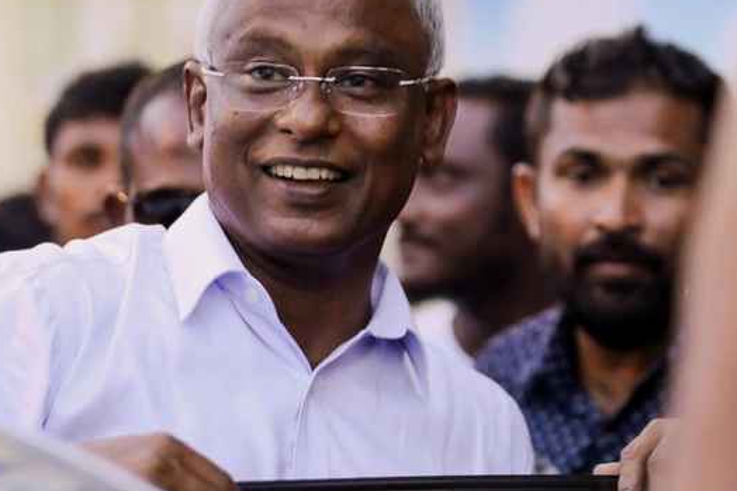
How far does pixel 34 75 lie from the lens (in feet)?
42.6

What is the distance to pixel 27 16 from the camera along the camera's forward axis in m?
13.1

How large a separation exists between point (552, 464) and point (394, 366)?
998 millimetres

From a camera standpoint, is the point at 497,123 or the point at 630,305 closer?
the point at 630,305

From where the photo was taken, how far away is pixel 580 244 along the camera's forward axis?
4.37m

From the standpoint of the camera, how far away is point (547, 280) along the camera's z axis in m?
5.40

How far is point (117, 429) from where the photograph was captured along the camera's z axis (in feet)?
8.92

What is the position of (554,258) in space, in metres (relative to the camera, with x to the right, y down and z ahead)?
(0.46, 0.03, 4.46)

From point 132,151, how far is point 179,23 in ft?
24.6

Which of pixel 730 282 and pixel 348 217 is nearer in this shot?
pixel 730 282

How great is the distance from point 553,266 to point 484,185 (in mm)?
1229

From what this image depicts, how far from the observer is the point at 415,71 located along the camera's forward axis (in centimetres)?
312

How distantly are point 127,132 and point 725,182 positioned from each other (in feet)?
11.3

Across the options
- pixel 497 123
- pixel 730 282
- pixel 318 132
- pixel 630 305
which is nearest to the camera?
pixel 730 282

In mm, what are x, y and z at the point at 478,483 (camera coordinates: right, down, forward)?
(133, 286, 2166)

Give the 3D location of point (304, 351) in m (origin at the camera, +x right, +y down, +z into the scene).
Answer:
(-0.11, 0.18, 3.03)

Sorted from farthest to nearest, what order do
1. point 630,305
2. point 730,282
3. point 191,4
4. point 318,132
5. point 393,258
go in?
1. point 191,4
2. point 393,258
3. point 630,305
4. point 318,132
5. point 730,282

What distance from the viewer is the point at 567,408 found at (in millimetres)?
4207

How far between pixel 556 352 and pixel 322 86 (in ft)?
4.88

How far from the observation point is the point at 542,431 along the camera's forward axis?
13.7ft

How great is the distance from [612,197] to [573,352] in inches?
15.2

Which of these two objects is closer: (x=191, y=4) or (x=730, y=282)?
(x=730, y=282)

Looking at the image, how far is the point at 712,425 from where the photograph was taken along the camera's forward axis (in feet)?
4.65
